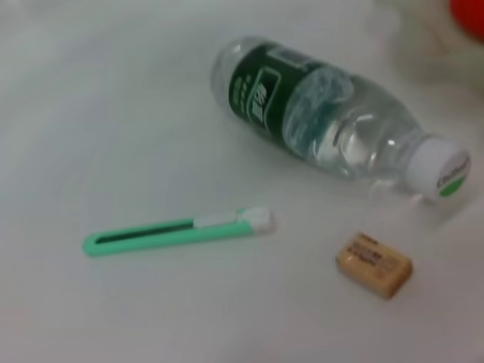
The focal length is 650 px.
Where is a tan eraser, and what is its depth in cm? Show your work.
Pixel: (369, 261)
Edge pixels: (363, 284), (385, 247)
Span in the image = √((385 - 363)² + (284 - 247)²) = 43 px
True span ≈ 2.2 cm
Distance = focal length × true span / span in the image = 650 × 2.2 / 43 = 33.3 cm
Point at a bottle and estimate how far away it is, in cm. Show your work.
Pixel: (324, 114)
Edge pixels: (318, 167), (360, 77)
Span in the image = √((360 - 318)² + (167 - 77)²) = 99 px
True span ≈ 6.0 cm
Distance = focal length × true span / span in the image = 650 × 6.0 / 99 = 39.4 cm
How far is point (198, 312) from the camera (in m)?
0.36
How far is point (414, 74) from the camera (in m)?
0.45
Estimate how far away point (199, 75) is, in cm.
54.3
